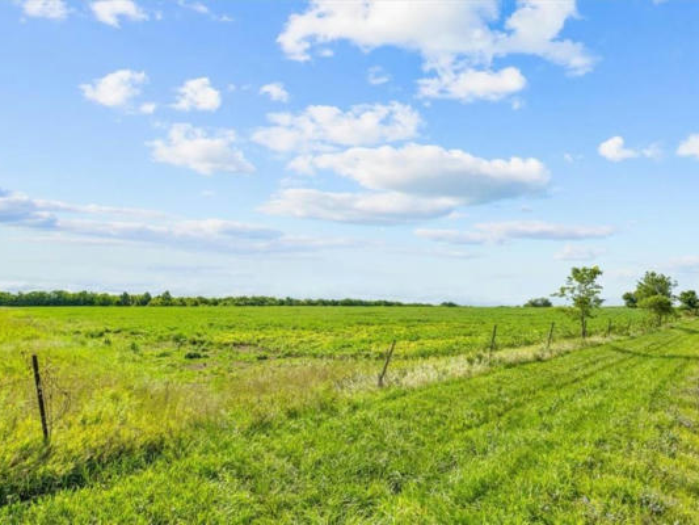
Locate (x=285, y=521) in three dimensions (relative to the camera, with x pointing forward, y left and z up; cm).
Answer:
(557, 85, -343)

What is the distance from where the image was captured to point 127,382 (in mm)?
13534

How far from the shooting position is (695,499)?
6.16 meters

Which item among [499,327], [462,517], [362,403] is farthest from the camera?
[499,327]

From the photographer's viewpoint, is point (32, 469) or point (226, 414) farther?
point (226, 414)

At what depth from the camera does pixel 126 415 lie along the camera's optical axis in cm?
832

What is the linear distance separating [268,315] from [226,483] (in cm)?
6347

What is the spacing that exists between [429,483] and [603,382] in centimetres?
1028

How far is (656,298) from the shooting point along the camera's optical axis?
145 ft

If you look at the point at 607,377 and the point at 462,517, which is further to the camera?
the point at 607,377

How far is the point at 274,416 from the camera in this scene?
935 cm

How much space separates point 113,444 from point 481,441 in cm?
667

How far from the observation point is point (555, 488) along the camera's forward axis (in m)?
6.26

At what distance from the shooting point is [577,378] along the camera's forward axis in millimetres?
14697

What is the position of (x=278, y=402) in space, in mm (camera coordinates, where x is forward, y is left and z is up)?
(10050, 1687, -3343)

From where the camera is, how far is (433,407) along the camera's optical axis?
10425mm

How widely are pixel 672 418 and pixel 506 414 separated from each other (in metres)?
3.77

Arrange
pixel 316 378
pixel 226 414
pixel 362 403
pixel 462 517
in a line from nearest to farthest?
1. pixel 462 517
2. pixel 226 414
3. pixel 362 403
4. pixel 316 378

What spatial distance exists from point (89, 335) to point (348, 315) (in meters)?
42.8

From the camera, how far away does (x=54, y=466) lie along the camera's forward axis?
6.45 metres

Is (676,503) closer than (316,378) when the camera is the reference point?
Yes

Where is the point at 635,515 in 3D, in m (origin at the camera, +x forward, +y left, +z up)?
(5.56, -3.77, -3.34)

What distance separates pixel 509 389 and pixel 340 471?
7.49 metres
